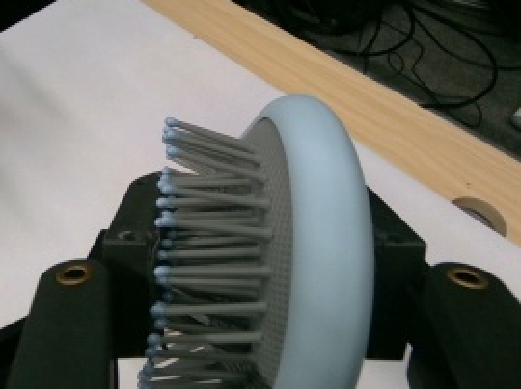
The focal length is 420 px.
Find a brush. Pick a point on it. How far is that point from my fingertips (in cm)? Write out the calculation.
Where the fingertips would meet: pixel (235, 197), depth: about 11.2 cm
Brush: pixel (261, 311), depth: about 7.2 cm
Forward = object depth - fingertip depth = 7.2 - 11.2 = -4.0 cm
Right of the fingertips: about 0.1 cm
Down from the fingertips: about 1.7 cm
Total distance = sqrt(forward^2 + right^2 + down^2) = sqrt((-4.0)^2 + 0.1^2 + 1.7^2) = 4.3 cm
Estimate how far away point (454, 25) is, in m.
1.48
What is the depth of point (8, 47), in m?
0.53
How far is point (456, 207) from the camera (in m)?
0.35
